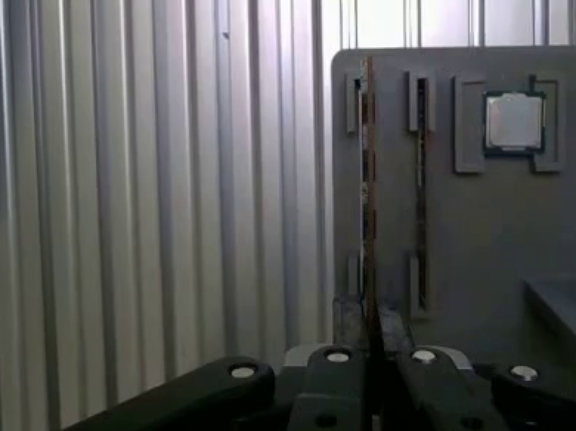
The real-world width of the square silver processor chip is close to 3.4 centimetres.
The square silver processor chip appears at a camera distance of 34.0 centimetres.
